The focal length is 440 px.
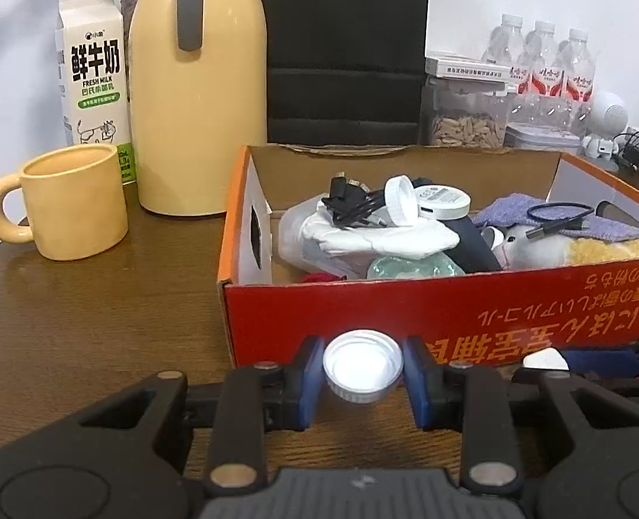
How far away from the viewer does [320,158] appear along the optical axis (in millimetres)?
385

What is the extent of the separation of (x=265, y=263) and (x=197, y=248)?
0.292ft

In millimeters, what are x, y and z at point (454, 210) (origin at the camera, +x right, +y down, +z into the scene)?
(82, -30, 263)

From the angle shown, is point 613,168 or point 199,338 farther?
point 613,168

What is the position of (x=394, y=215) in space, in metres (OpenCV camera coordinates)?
(0.043, -0.025, 0.249)

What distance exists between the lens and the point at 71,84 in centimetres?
40.2

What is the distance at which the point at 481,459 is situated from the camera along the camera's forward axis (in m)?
0.063

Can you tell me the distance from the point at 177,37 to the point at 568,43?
589 millimetres

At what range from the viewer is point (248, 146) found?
36.9cm

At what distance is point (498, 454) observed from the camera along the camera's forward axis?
0.064m

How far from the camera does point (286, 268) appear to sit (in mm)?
329

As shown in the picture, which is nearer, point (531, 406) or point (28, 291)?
point (531, 406)

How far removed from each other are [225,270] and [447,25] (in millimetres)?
566

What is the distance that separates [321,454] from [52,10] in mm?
689

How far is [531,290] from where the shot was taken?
19.8 cm

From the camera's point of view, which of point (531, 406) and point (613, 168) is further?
point (613, 168)

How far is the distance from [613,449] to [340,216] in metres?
0.218

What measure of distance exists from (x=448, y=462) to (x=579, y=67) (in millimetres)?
652

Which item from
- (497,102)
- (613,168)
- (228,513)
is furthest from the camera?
(613,168)

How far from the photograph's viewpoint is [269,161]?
14.96 inches

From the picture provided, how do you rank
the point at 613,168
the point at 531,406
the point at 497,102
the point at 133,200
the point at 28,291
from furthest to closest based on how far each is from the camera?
1. the point at 613,168
2. the point at 497,102
3. the point at 133,200
4. the point at 28,291
5. the point at 531,406

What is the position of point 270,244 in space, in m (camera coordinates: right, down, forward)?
(-0.039, -0.012, 0.354)

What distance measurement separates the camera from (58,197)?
30.7 centimetres
